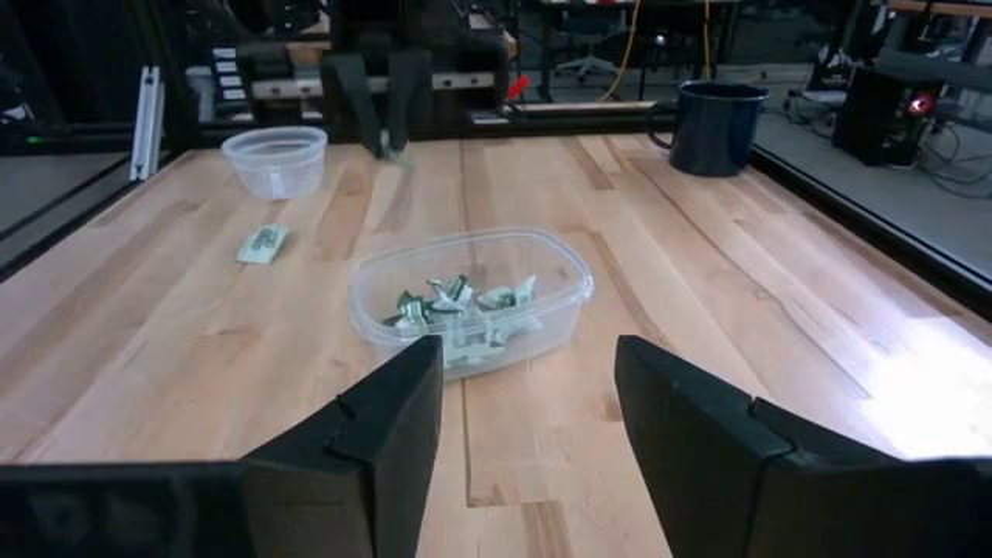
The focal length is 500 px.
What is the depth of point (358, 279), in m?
0.32
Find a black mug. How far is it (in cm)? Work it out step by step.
Location: (718, 113)
Opposite edges: (692, 174), (712, 83)
Apparent size = sqrt((712 - 692)**2 + (174 - 83)**2) = 93 px
Real size ~ 11.1 cm
Distance = focal length * real size / apparent size = 500 * 11.1 / 93 = 59.7 cm
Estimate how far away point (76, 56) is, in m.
2.77
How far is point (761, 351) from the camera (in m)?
0.32
